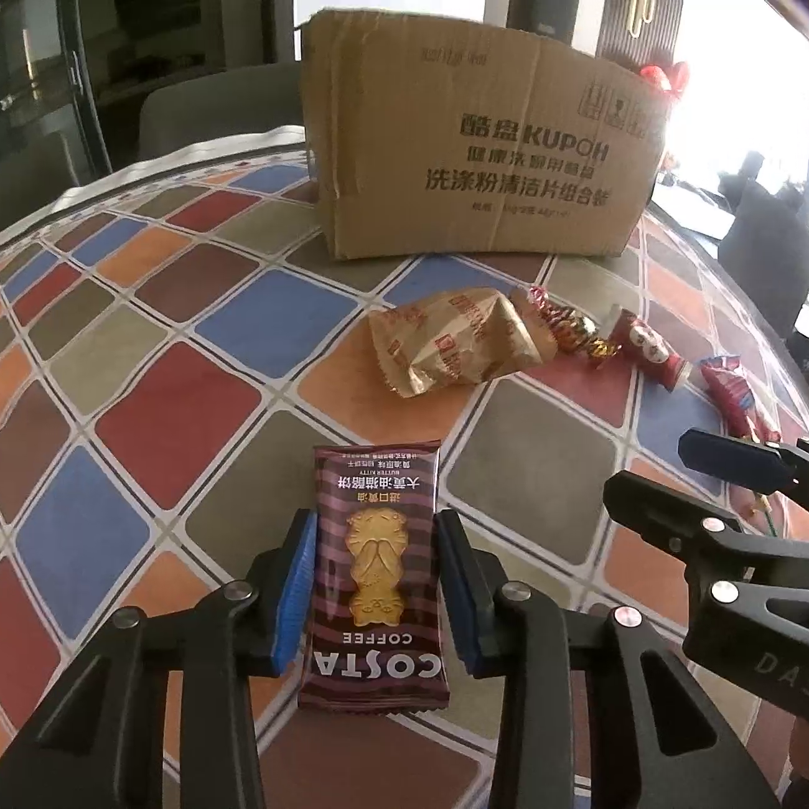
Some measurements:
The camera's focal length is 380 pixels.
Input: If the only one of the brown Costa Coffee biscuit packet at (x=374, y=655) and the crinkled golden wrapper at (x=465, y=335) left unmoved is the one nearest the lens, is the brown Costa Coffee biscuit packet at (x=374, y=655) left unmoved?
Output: yes
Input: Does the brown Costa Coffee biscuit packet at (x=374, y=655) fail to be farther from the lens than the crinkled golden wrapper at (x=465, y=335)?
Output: yes
